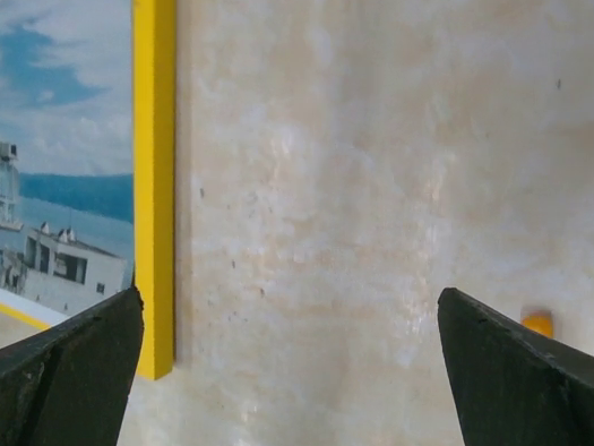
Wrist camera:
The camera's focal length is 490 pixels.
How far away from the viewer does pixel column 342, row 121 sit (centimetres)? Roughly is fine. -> Around 29 cm
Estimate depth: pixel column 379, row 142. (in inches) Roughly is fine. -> Around 11 in
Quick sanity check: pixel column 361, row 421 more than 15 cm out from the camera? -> Yes
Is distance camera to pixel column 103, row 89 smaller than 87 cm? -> Yes
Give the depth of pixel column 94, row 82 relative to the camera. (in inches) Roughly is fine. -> Around 15 in
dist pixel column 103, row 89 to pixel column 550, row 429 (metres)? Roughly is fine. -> Around 0.39 m
